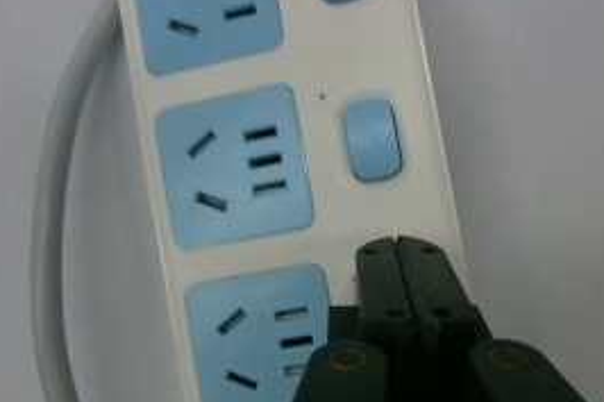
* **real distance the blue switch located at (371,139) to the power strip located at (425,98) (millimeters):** 15
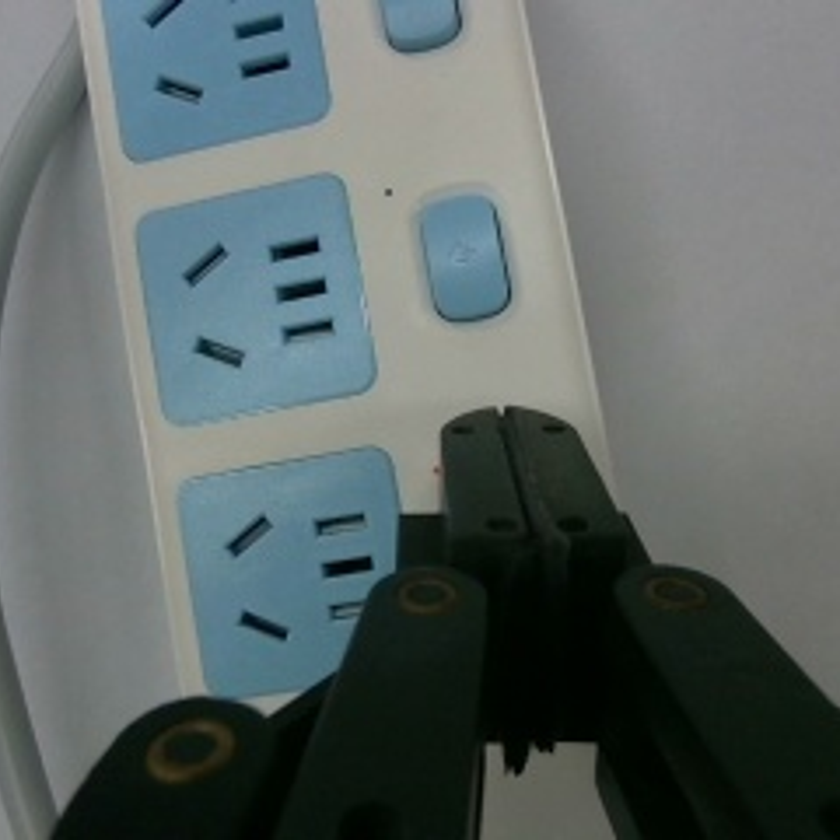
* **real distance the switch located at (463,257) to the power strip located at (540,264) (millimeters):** 11
